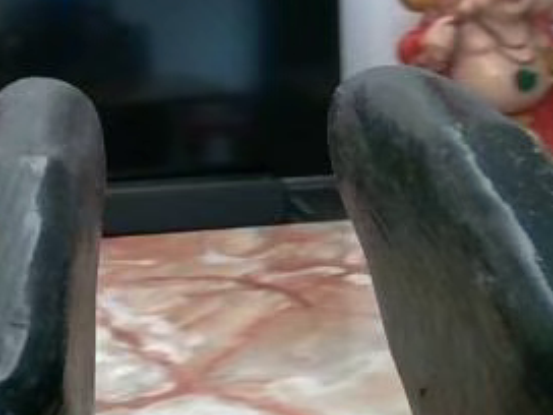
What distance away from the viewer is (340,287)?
657mm

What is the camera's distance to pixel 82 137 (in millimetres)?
84

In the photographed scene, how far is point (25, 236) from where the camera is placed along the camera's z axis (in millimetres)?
63

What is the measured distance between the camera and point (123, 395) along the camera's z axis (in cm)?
48.8

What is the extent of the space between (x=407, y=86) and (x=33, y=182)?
0.043 m

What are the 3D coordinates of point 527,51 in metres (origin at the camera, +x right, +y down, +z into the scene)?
(0.386, -0.247, 1.343)

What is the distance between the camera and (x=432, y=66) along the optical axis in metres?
1.313

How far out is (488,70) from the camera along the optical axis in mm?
1326

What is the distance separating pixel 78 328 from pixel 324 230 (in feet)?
2.434

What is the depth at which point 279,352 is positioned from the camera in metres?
0.542

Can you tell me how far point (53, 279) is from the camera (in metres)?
0.062

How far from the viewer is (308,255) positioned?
2.410 ft

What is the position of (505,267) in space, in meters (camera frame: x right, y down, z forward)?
(0.017, 0.004, 0.068)

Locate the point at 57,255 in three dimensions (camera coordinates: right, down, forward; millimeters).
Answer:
(-17, 4, 63)
